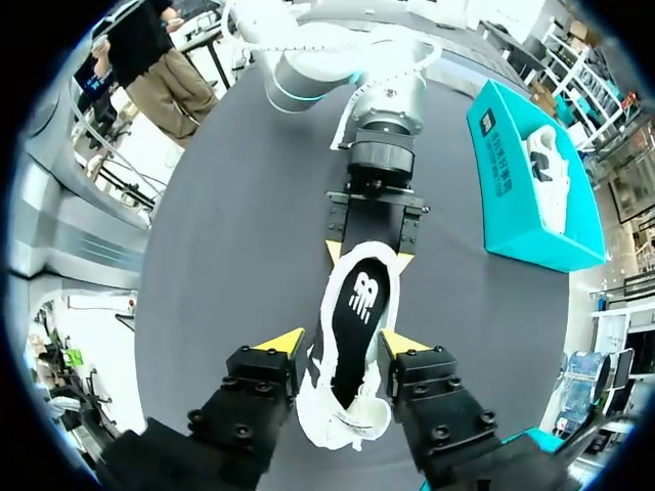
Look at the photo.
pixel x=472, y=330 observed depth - 29 centimeters.
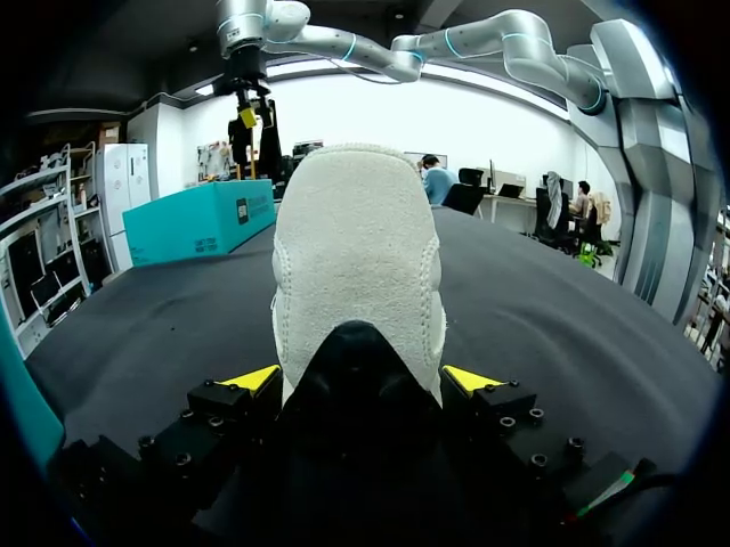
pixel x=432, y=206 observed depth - 94 centimeters.
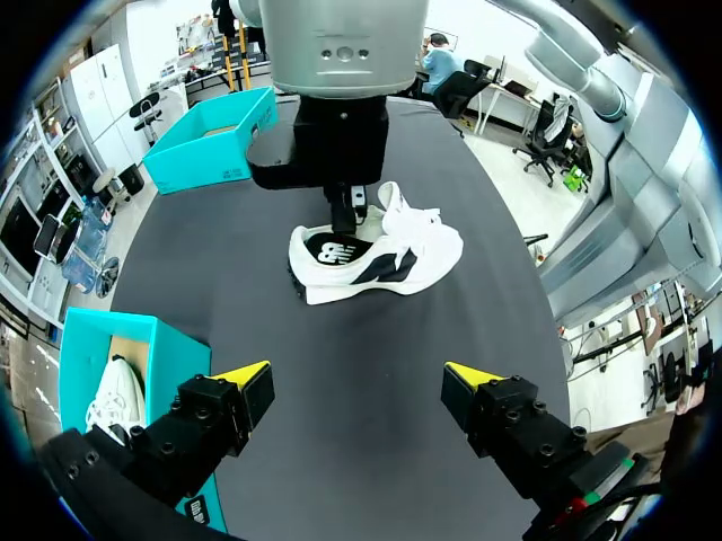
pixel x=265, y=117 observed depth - 55 centimeters.
